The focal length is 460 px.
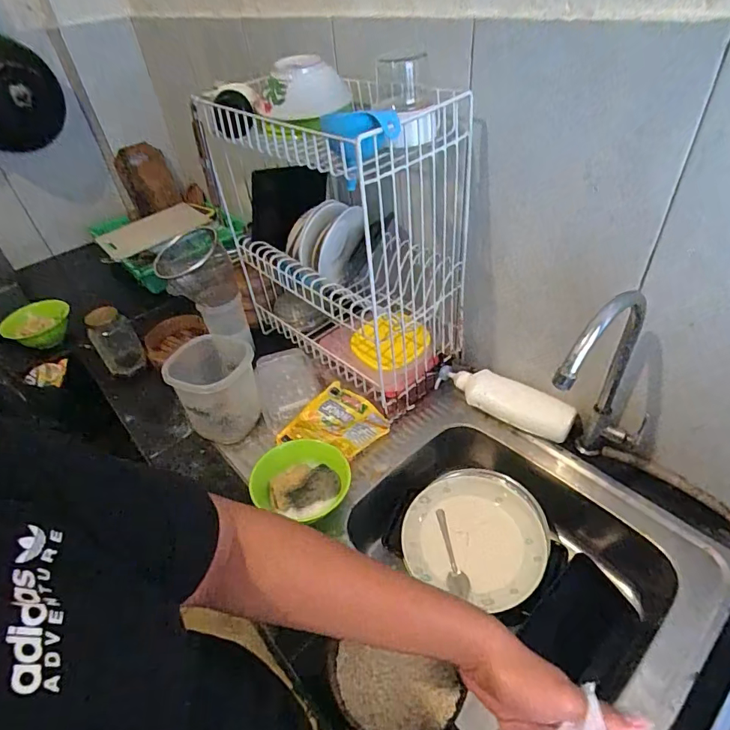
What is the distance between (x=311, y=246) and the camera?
2.930 ft

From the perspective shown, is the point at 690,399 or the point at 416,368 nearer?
the point at 690,399

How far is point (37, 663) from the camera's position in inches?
7.15

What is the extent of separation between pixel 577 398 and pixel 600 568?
266 mm

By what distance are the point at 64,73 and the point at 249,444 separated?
50.22 inches

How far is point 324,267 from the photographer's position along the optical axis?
2.978 feet

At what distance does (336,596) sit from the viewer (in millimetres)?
372

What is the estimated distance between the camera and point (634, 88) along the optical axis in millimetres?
513

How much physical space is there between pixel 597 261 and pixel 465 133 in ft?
0.849

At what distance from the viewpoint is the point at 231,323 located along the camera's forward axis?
3.046 feet

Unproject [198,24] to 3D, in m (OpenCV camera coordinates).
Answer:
(-0.421, -0.864, 1.162)

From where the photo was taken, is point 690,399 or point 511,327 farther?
point 511,327

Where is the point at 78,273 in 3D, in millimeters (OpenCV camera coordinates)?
(-961, -308, 1537)

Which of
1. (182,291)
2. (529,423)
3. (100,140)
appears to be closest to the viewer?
(529,423)

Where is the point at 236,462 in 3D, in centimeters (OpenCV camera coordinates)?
(-23.2, 17.5, 82.6)

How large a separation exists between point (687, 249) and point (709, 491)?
14.57 inches

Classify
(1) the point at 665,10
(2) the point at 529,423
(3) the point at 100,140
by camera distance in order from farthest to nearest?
1. (3) the point at 100,140
2. (2) the point at 529,423
3. (1) the point at 665,10

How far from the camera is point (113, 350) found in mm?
1007

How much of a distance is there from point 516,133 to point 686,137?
21.6 cm

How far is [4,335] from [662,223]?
1326 mm

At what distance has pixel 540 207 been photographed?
0.674m

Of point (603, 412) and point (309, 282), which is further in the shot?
point (309, 282)

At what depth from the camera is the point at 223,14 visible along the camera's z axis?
0.999 meters
